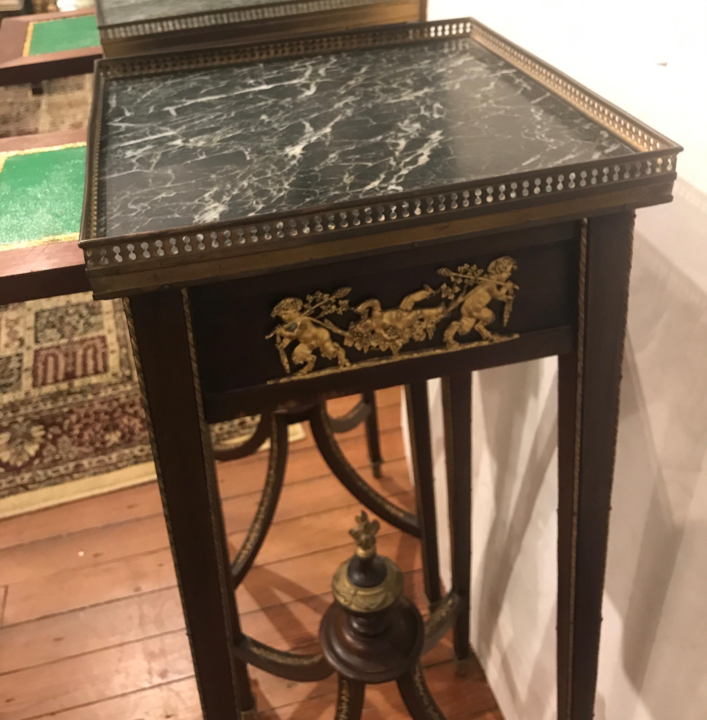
Quick one: how much further out is the gilt bronze finial cap seen at column 367, row 573 than the cherub figure on mount seen at column 479, row 299? No need to be exact. Reply in plain English.
About 21 cm further away.
Guess how far the ornate gilt decoration seen at column 395, row 320 is from the lens. No need to be exact. Reply in plain English.
Estimated at 86 cm.
Please determine whether the spot at column 500, row 321 is closer to the camera than the tapered table leg seen at column 459, row 497.
yep
The tapered table leg seen at column 459, row 497 is how far from the ornate gilt decoration seen at column 395, row 320? No need to be exact. Reply in plain English.
Around 54 cm.
How far into the scene is the spot at column 597, row 247, counting from the camera? No need to be exact. Reply in plain English.
About 85 cm.
